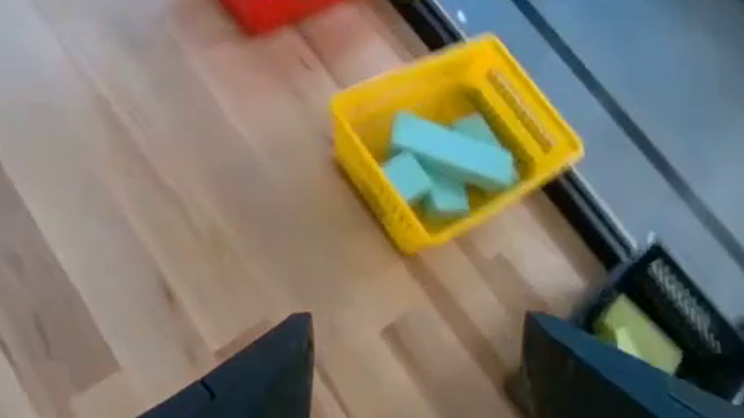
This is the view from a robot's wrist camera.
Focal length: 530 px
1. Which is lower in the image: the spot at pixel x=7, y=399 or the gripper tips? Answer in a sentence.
In the image, the spot at pixel x=7, y=399 appears lower than the gripper tips.
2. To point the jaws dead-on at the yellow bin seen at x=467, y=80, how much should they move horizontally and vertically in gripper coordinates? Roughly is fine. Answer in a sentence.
To line the gripper up with the yellow bin seen at x=467, y=80 in its own frame, it should move 6 centimetres right and 3 centimetres up.
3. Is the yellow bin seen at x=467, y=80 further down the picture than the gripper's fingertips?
No.
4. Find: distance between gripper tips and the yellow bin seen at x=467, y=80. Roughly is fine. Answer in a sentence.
Distance from the claw tips to the yellow bin seen at x=467, y=80 is estimated at 34 centimetres.
